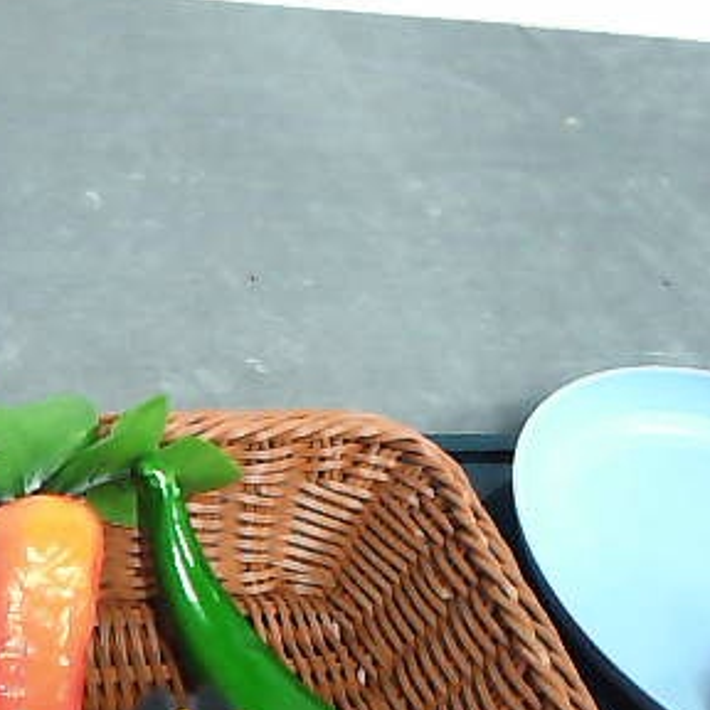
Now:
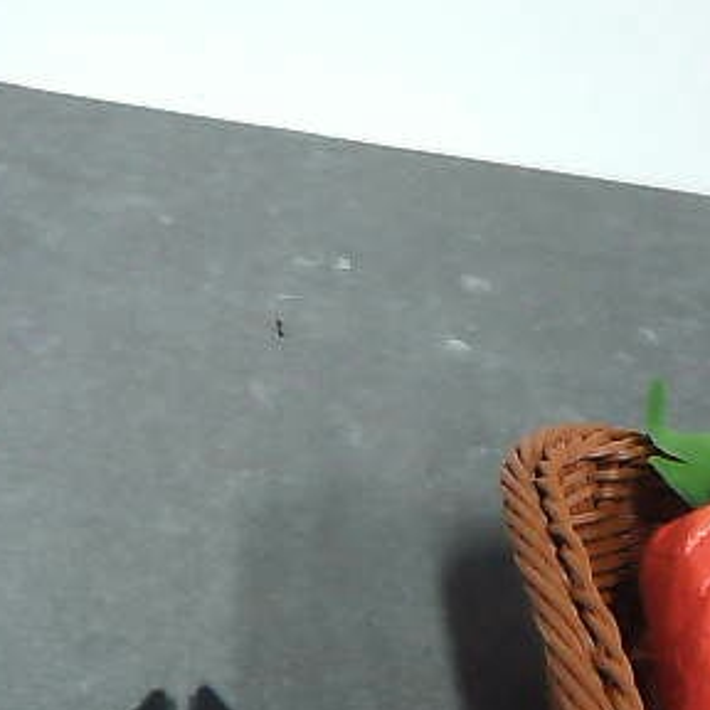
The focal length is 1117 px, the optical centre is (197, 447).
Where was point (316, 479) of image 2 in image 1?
out of view
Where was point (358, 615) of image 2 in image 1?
out of view
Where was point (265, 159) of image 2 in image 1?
out of view
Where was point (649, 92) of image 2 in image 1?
out of view
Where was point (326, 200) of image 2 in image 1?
out of view
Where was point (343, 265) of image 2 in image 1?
out of view
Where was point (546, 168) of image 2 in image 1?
out of view
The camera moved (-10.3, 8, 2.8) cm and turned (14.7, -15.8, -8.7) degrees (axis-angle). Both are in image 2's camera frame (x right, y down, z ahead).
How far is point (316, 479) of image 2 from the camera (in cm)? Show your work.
Match in image 1: out of view, so can't triangulate
Depth by eye ≈ 39.3 cm
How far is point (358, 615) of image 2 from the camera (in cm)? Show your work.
Match in image 1: out of view, so can't triangulate
Depth by eye ≈ 33.5 cm
